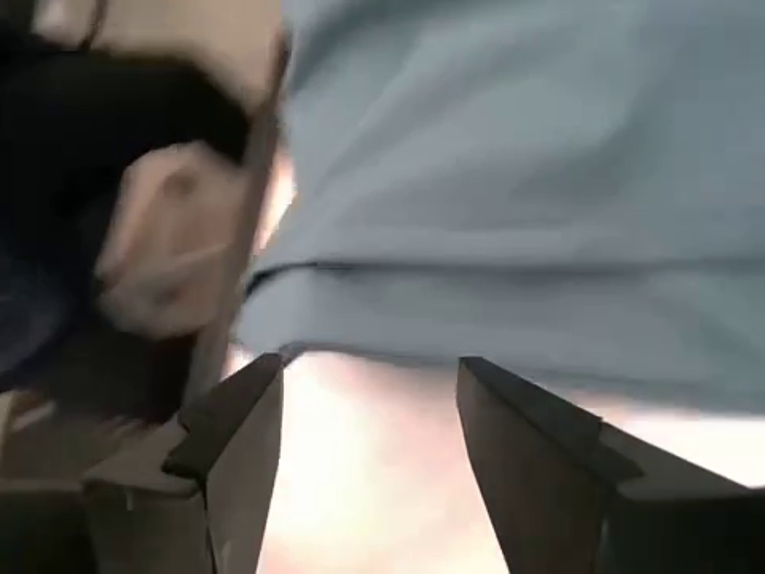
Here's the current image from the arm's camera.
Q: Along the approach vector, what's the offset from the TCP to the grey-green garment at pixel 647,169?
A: Approximately 3.6 inches.
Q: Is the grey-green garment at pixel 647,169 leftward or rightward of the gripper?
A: Right.
